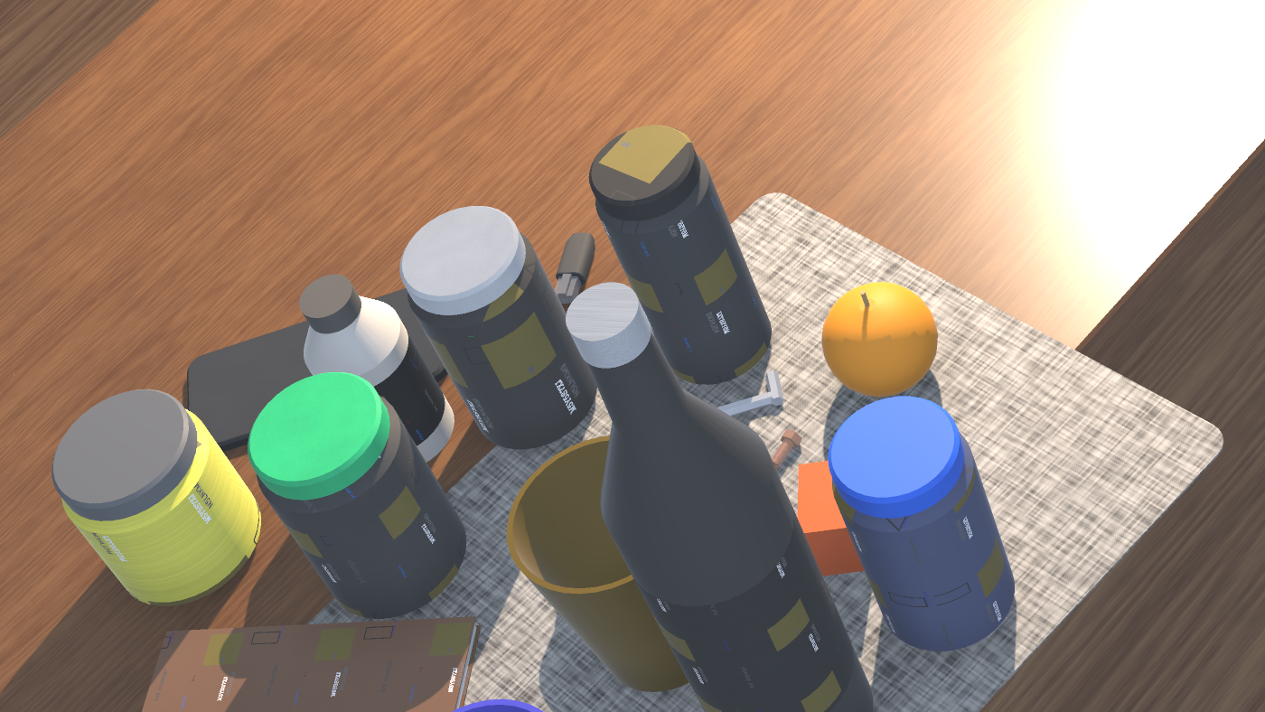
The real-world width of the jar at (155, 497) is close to 0.08 meters.
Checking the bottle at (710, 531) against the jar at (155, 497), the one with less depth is the bottle.
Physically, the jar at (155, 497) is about 0.12 meters in length.
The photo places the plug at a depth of 1.42 meters.
